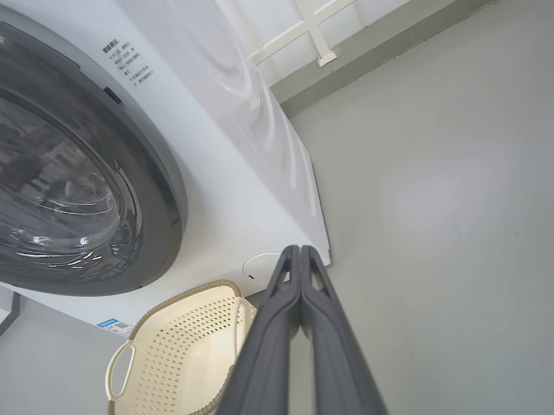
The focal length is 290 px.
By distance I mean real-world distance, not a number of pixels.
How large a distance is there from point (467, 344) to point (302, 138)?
711 mm

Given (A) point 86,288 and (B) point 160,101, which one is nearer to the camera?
(B) point 160,101

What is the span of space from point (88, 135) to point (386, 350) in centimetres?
46.5

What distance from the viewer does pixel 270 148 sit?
1.556ft

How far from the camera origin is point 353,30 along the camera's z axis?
3.350ft

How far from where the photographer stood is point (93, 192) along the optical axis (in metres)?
0.438

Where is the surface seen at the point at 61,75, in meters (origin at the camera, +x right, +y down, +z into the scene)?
(-0.194, -0.119, 0.256)

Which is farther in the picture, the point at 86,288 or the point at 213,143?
the point at 86,288

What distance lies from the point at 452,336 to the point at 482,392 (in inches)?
2.73

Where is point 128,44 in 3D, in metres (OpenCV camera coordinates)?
(-0.145, -0.160, 0.279)

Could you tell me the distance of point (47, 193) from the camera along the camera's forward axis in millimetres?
437

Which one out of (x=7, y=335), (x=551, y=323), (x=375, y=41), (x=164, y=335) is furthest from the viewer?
(x=7, y=335)

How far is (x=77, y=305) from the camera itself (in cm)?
59.8

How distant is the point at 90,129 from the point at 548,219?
59.7 cm

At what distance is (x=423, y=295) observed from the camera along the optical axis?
0.413 metres

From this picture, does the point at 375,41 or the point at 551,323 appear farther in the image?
the point at 375,41

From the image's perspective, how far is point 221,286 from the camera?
51.4cm

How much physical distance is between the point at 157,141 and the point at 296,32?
79.8 centimetres

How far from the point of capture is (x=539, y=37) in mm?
605

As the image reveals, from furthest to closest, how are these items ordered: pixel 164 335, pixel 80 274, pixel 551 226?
pixel 164 335, pixel 80 274, pixel 551 226

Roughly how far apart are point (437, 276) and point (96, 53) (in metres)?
0.518

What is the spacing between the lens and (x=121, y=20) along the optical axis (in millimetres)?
266

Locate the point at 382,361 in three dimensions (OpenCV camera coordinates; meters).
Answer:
(0.151, 0.219, 0.391)
